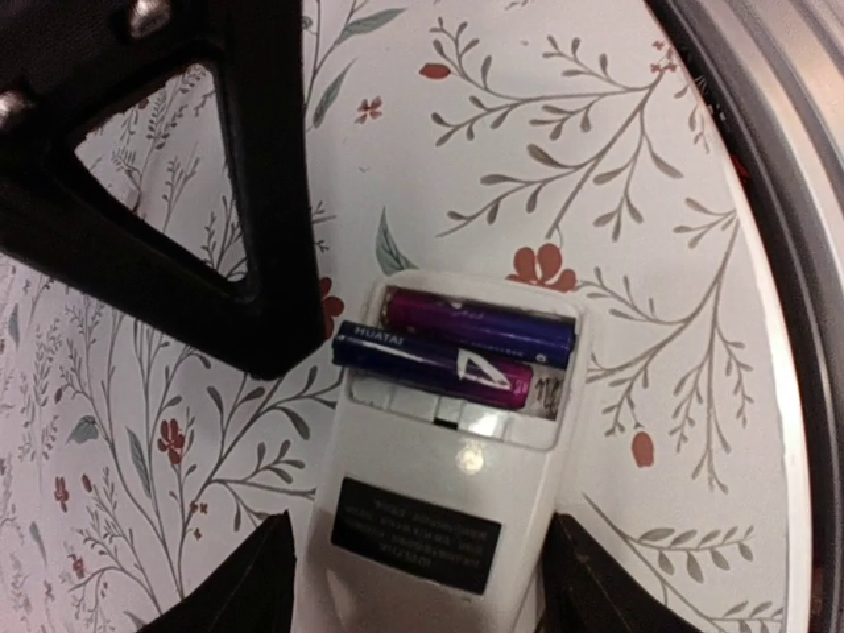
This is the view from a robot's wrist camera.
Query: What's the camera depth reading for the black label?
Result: Estimated at 3.4 inches.
